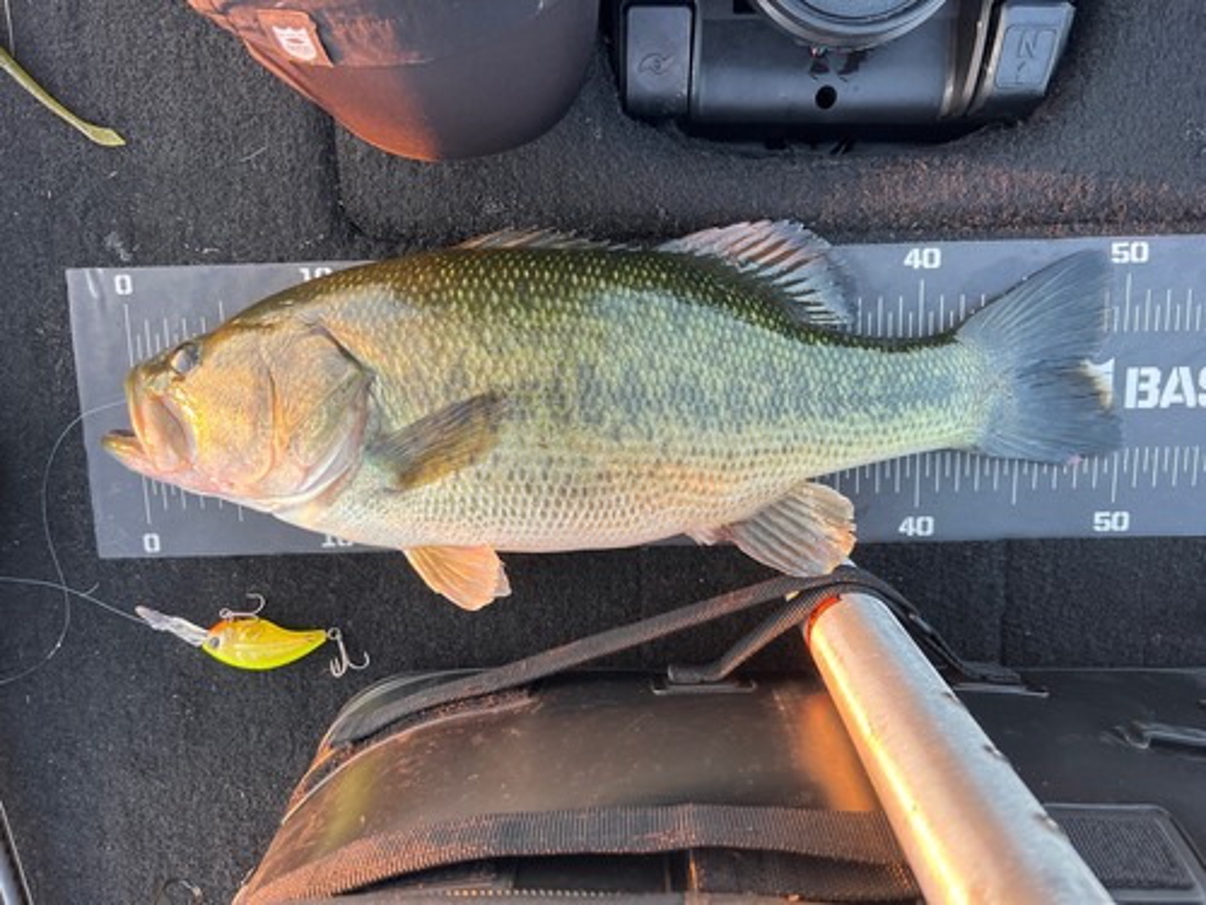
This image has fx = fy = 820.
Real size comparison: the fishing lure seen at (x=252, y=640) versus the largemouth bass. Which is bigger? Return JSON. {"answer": "largemouth bass"}
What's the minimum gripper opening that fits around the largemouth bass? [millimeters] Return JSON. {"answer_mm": 137}
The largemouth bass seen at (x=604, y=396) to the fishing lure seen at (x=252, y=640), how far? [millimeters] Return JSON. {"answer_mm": 264}
